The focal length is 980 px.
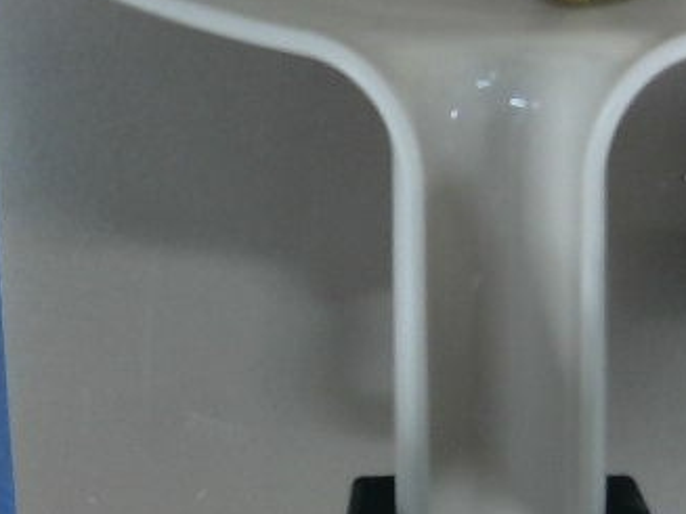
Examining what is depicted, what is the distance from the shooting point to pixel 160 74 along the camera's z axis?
0.214 metres

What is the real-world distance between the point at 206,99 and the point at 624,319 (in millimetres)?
106

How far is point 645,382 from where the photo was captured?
22.6 cm

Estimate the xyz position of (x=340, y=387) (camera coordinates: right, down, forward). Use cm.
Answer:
(0.0, 3.1, 23.2)

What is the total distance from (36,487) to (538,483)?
0.146m

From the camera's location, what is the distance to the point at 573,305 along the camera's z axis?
143 millimetres

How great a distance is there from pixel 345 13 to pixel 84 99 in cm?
6.4

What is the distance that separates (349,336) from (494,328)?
0.080 metres

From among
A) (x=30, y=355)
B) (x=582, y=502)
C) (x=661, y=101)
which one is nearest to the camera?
(x=582, y=502)

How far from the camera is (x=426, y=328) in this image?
0.470 ft

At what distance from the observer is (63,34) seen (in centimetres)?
21.4

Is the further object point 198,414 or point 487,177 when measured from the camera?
point 198,414

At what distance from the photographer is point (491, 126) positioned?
15.1cm

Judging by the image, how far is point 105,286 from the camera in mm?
230

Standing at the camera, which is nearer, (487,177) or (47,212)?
(487,177)

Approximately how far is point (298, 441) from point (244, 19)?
117 millimetres

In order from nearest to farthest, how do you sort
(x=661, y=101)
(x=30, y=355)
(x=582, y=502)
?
(x=582, y=502), (x=661, y=101), (x=30, y=355)

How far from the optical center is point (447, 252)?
150 millimetres

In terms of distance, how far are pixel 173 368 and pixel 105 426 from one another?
0.023 m

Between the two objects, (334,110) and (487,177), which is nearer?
(487,177)

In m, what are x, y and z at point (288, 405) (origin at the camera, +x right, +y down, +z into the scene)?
(-0.013, 0.036, 0.235)

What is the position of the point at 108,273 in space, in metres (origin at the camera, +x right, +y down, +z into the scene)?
(-0.053, 0.004, 0.229)

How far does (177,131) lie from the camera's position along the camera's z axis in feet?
0.714
